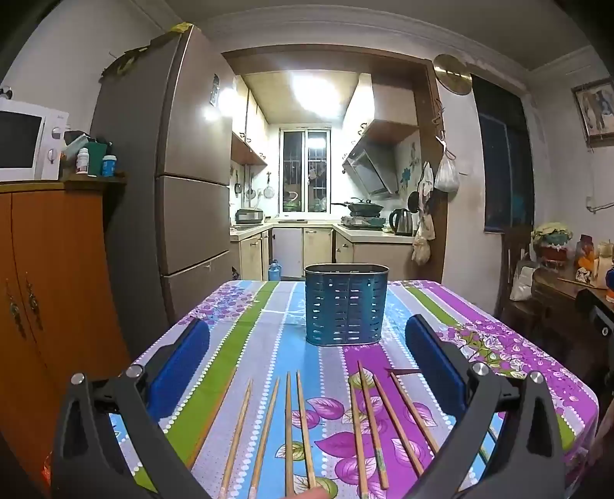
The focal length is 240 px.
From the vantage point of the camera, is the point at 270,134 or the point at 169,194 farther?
the point at 270,134

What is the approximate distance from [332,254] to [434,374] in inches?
117.89

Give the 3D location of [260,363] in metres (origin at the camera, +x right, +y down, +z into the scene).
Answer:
(-0.077, 0.188, 0.357)

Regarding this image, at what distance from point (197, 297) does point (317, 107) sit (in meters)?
2.773

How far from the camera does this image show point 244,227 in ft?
8.277

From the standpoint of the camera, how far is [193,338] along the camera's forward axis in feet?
0.316

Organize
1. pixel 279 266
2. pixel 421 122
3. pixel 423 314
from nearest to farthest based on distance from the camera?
pixel 423 314
pixel 421 122
pixel 279 266

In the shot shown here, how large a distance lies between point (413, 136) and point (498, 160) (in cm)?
75.7

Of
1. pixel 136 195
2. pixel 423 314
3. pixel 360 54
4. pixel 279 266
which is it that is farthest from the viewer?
pixel 279 266

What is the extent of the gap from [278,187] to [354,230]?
5.968ft

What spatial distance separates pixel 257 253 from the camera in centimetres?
217.6

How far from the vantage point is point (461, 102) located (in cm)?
119.4

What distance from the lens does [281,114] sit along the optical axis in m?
2.934

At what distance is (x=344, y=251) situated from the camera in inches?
79.20

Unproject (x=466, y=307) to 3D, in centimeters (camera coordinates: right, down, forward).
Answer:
(44.6, 15.9, 53.9)

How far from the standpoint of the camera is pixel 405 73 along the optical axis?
52.64 inches

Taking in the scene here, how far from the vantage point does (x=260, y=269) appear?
92.65 inches

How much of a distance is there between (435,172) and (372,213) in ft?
3.051

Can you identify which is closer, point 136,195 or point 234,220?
point 136,195

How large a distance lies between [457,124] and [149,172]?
5.855 feet

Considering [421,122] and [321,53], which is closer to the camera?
[321,53]

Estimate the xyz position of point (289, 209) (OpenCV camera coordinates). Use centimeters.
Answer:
(-26.6, -61.1, 361.8)

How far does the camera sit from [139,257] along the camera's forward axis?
0.727 meters
